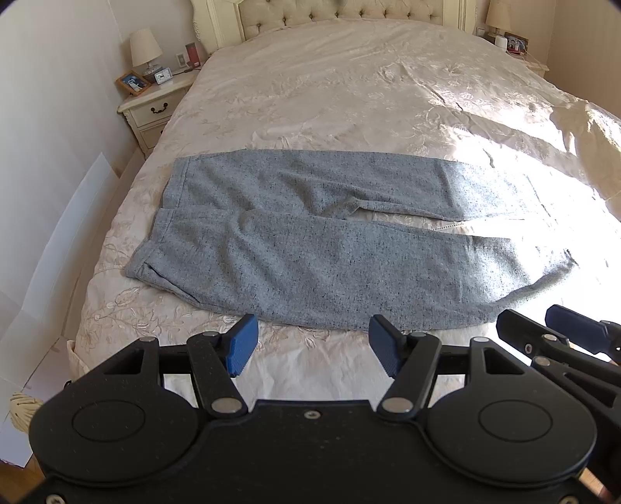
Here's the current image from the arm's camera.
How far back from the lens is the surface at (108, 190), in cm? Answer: It's about 124.3 centimetres away.
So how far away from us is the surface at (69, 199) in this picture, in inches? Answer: I'd estimate 37.1 inches.
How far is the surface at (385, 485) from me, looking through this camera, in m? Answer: Looks like 0.038 metres.
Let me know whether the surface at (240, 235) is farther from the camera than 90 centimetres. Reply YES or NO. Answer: NO
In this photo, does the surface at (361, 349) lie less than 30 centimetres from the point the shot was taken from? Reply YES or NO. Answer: NO
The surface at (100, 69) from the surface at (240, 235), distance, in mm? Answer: Around 1623 millimetres.
